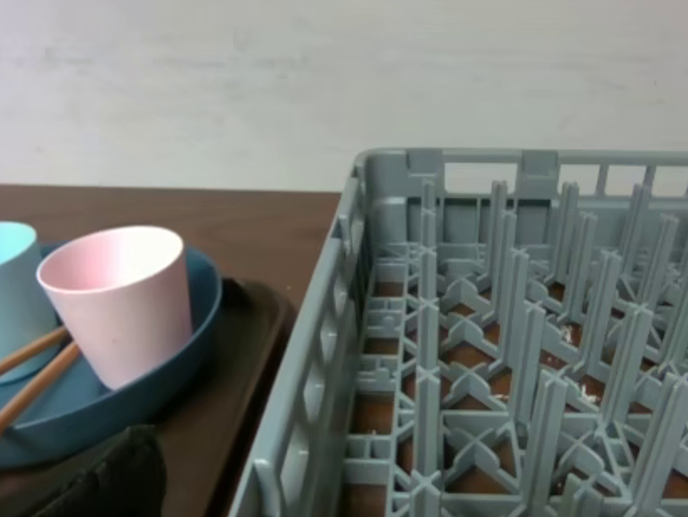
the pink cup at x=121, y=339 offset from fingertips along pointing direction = 184 millimetres.
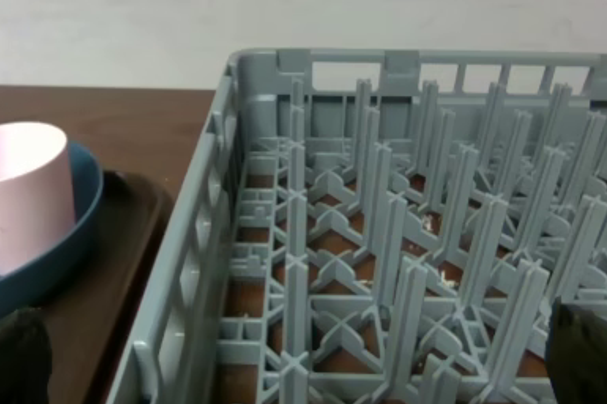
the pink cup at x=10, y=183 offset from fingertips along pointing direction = 181 millimetres.
